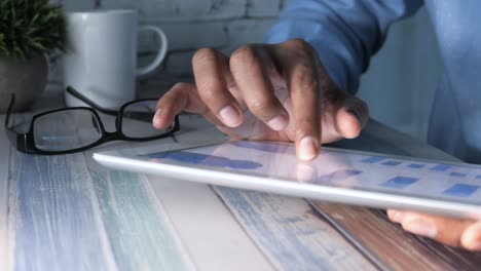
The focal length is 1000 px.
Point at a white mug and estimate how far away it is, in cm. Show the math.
Pixel: (106, 56)
Endpoints: (84, 105), (122, 10)
Size in the image = √((122 − 84)² + (105 − 10)²) = 102 px
Real size ≈ 9.8 cm
Depth = focal length × real size / size in the image = 1000 × 9.8 / 102 = 96.1 cm
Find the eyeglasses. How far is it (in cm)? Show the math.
Pixel: (85, 127)
Endpoints: (7, 133), (178, 117)
Size in the image = √((178 − 7)² + (133 − 117)²) = 172 px
Real size ≈ 14.6 cm
Depth = focal length × real size / size in the image = 1000 × 14.6 / 172 = 84.9 cm
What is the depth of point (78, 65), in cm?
96.2
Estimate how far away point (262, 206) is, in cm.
64.4
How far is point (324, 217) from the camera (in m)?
0.63
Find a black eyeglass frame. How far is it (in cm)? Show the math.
Pixel: (104, 138)
Endpoints: (5, 129), (178, 121)
Size in the image = √((178 − 5)² + (129 − 121)²) = 173 px
Real size ≈ 13.3 cm
Depth = focal length × real size / size in the image = 1000 × 13.3 / 173 = 76.9 cm
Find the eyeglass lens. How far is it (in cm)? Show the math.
Pixel: (66, 130)
Endpoints: (34, 134), (99, 125)
Size in the image = √((99 − 34)² + (134 − 125)²) = 66 px
Real size ≈ 5.6 cm
Depth = focal length × real size / size in the image = 1000 × 5.6 / 66 = 84.8 cm
